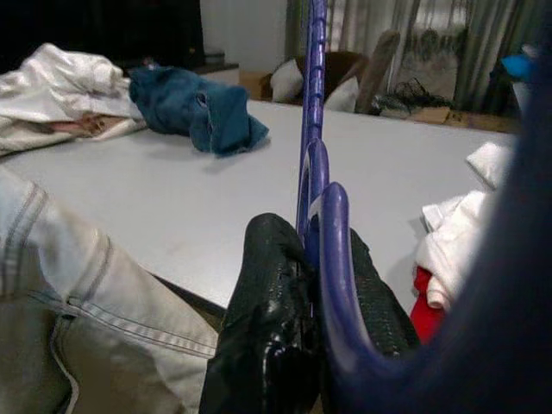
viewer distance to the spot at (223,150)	61.1 cm
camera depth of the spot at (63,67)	67.8 cm
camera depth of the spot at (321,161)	10.3 cm
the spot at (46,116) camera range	64.4 cm
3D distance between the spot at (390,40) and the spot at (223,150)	108.8 cm
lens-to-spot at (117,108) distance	72.6 cm
